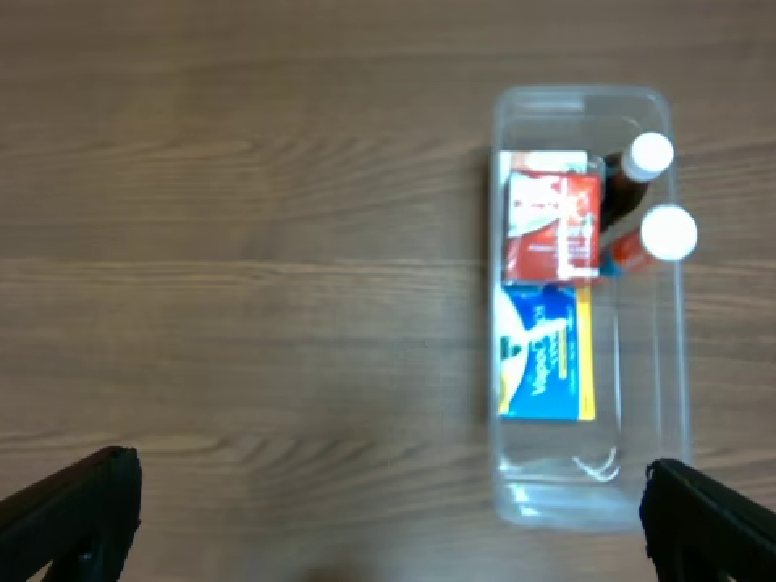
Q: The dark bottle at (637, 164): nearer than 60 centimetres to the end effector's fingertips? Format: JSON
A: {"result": true}
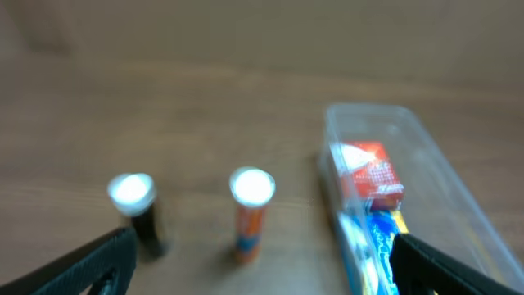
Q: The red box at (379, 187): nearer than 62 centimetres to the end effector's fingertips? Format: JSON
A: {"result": true}
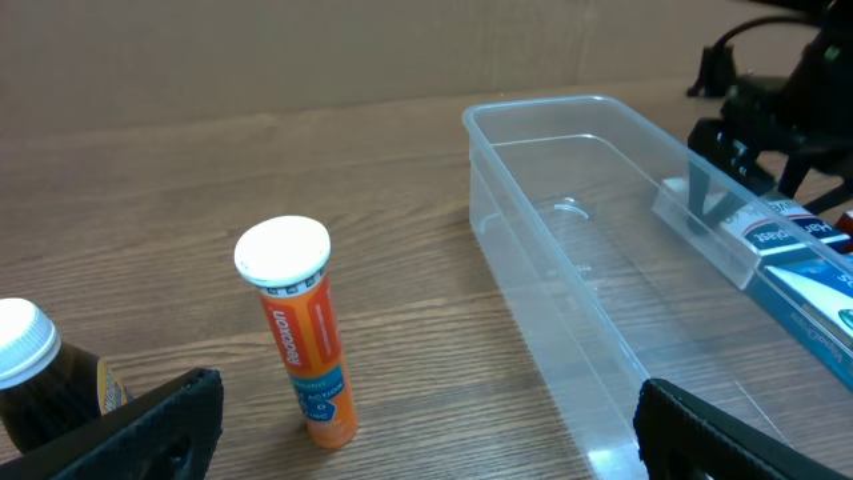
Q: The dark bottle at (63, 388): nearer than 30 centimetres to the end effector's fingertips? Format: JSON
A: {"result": true}
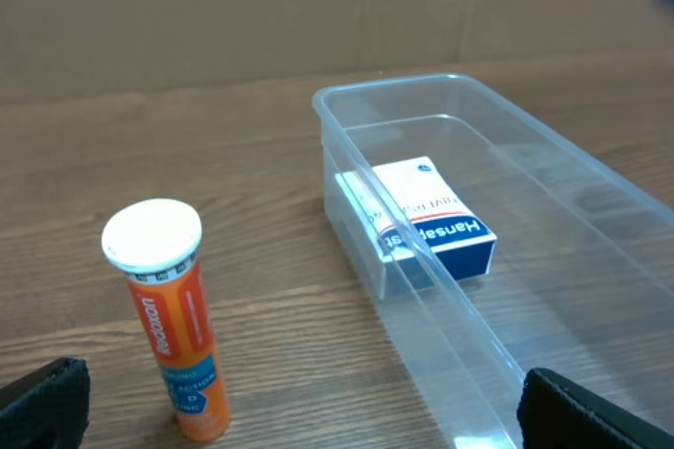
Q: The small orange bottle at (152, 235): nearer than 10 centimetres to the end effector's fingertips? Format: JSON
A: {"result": true}
